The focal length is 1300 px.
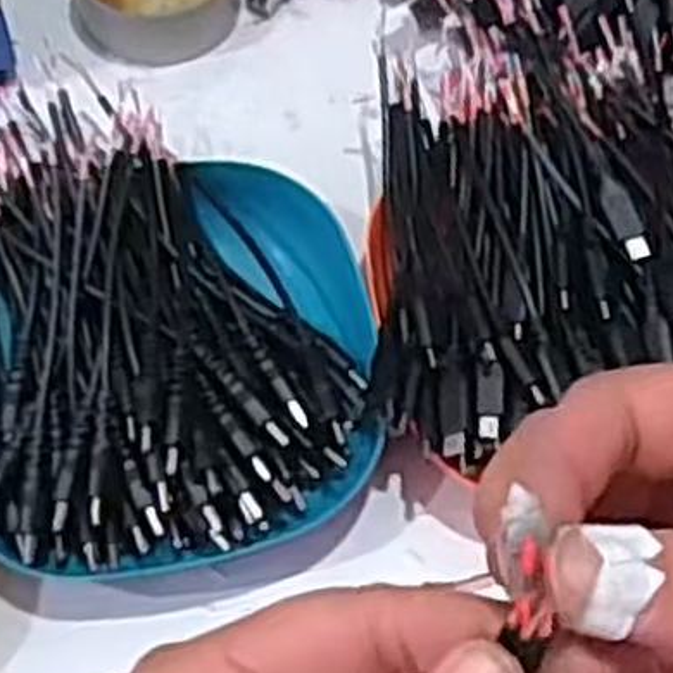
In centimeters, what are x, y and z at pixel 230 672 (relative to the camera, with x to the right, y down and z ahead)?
(-1.9, 6.2, 23.9)

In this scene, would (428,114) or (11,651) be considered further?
(428,114)

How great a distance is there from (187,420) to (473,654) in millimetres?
168

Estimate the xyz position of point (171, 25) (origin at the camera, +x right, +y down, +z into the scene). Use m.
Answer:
(-0.064, -0.121, 0.506)

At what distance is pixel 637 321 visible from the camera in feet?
1.30

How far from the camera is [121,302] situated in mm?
394

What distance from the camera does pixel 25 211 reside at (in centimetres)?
41.6

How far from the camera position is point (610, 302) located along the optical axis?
39.6 cm

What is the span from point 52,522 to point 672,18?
280 mm

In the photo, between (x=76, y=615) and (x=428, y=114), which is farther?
(x=428, y=114)

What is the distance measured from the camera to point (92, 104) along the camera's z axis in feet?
1.42

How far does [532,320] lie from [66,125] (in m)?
0.16

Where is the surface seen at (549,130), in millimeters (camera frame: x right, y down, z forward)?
(70, -68, 427)

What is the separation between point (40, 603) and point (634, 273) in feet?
0.69

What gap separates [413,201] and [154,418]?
0.393ft

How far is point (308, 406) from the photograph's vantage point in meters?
0.40

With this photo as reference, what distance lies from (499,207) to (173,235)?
10.6 cm

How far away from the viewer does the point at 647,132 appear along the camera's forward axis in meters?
0.44

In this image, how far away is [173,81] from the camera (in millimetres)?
494

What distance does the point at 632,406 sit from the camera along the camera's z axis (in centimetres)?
24.7
